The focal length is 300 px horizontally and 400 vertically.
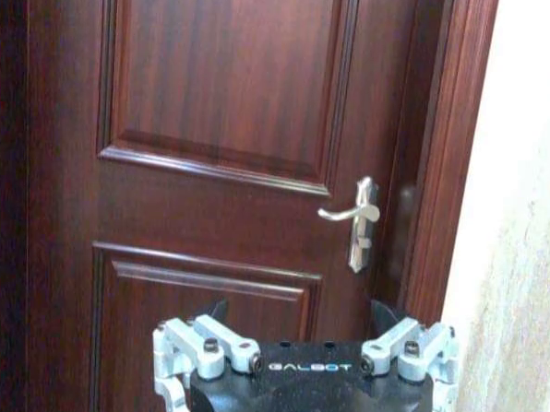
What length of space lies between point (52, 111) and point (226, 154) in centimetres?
32.4

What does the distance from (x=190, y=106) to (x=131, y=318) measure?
348 mm

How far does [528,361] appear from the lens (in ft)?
1.892

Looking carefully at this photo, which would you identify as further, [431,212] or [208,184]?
[208,184]

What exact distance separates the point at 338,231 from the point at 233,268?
0.225 metres

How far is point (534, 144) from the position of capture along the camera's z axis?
1.708 feet

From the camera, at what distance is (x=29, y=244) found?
60.0 cm

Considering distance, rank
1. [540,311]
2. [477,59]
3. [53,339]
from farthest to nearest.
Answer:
1. [53,339]
2. [540,311]
3. [477,59]

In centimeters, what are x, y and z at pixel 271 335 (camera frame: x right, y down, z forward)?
(-0.5, 20.9, 64.5)

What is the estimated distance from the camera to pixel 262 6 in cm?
56.6

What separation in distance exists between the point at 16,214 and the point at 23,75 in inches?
7.36

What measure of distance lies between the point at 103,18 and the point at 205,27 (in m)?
0.181

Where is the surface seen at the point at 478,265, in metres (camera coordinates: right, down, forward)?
(0.381, 0.084, 0.545)

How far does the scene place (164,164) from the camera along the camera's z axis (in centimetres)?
58.9

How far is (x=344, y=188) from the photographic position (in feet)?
2.012

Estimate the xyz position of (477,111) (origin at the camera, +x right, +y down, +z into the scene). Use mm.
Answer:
(339, -119, 487)

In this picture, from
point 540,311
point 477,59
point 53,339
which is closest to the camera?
point 477,59

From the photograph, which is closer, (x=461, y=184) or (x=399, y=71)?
(x=461, y=184)

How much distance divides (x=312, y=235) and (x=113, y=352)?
1.489ft

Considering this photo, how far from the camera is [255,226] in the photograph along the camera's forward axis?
614 millimetres

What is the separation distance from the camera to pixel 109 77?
22.52 inches

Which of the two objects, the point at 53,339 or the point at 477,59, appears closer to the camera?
the point at 477,59

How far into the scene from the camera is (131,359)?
0.642 meters
